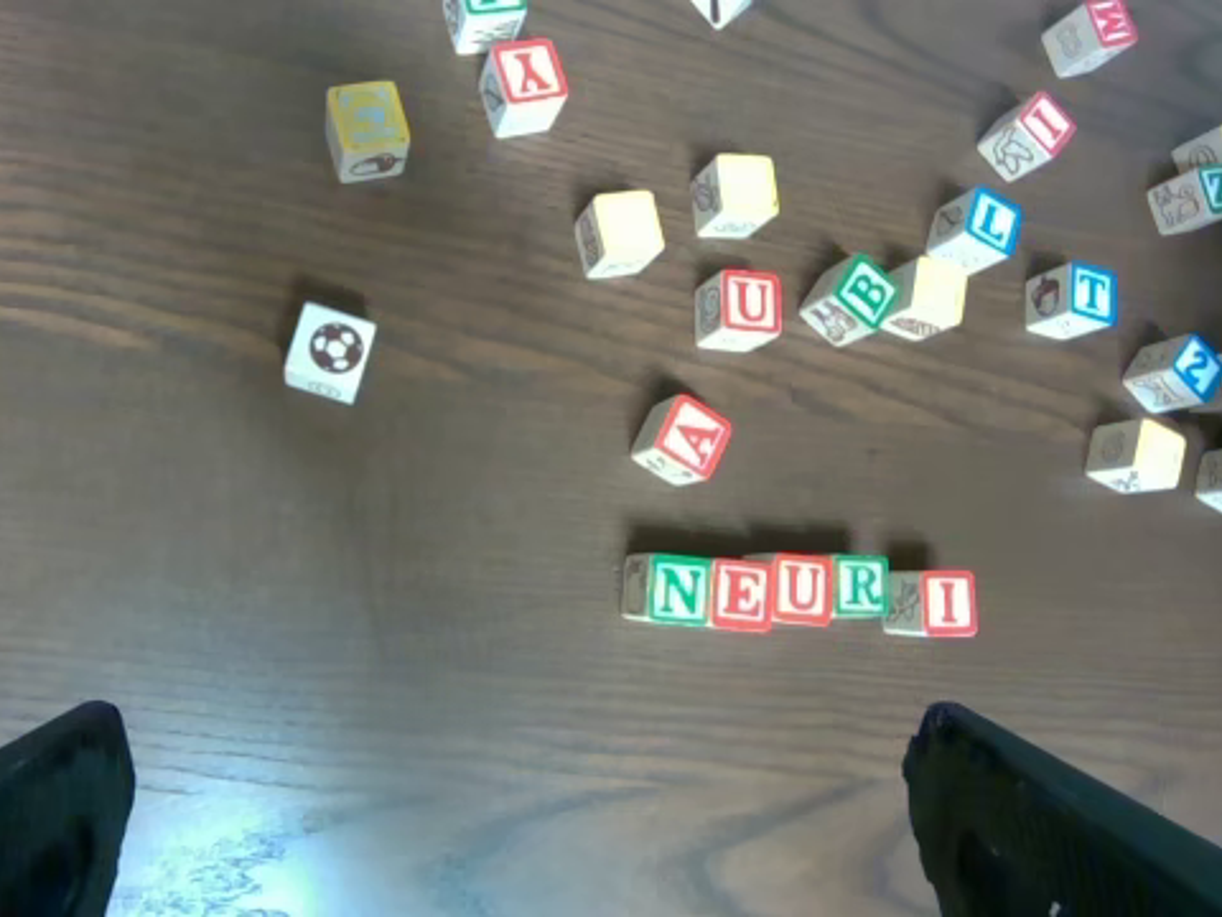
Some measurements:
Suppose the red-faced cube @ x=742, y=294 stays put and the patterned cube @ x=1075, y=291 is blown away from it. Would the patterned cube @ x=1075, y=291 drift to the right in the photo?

yes

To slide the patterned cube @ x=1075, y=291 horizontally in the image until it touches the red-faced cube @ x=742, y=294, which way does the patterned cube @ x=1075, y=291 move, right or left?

left

